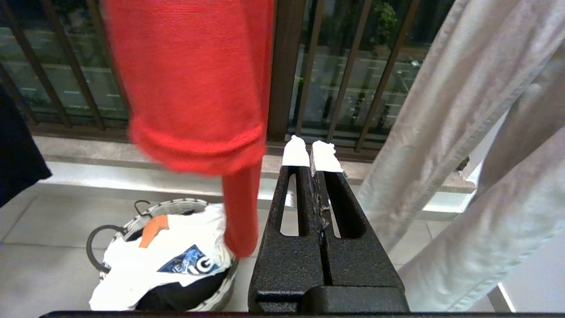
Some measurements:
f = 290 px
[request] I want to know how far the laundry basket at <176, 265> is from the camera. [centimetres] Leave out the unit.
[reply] 77.5
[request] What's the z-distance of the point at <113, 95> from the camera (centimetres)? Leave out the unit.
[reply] 111.7
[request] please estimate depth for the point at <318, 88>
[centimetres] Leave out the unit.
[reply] 104.1
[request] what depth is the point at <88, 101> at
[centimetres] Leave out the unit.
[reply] 113.5
